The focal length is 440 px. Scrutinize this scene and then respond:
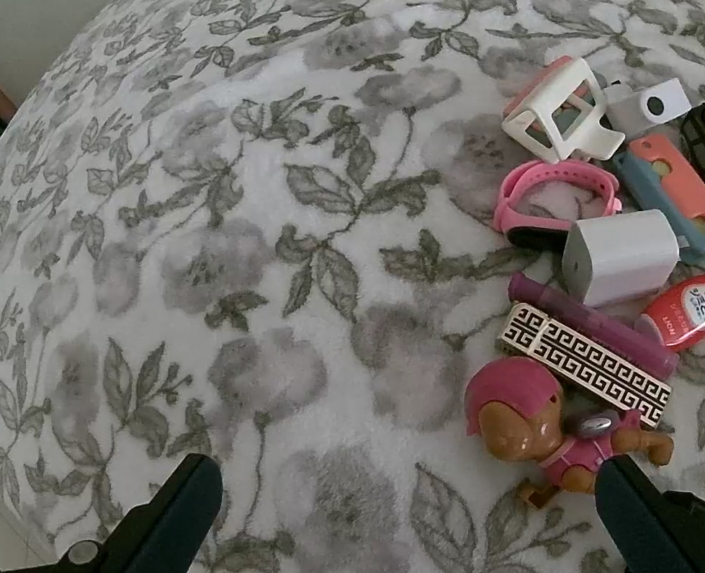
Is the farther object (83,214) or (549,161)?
(83,214)

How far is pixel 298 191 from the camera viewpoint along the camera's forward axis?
0.837ft

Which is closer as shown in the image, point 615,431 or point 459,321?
point 615,431

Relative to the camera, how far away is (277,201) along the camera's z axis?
0.257 metres

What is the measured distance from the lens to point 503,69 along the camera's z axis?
0.256 meters

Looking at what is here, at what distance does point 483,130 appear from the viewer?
0.239 m

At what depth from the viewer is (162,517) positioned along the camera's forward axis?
0.077 meters

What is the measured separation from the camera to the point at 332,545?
0.172 m

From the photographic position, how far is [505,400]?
146mm

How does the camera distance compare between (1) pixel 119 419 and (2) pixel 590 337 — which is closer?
(2) pixel 590 337

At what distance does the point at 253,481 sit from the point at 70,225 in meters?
0.273

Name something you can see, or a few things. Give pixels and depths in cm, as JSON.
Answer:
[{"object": "purple tube", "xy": [588, 323], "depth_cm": 16.2}]

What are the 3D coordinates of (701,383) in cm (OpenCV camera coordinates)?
(15.9, 4.1, 15.3)

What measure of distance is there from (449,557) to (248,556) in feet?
0.313

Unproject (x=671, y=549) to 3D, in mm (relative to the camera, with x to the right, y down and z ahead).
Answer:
(58, 48, 55)

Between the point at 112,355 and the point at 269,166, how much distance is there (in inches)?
6.08

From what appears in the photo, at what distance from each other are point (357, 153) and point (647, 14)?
0.874ft

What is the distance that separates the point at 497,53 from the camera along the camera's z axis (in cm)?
26.3
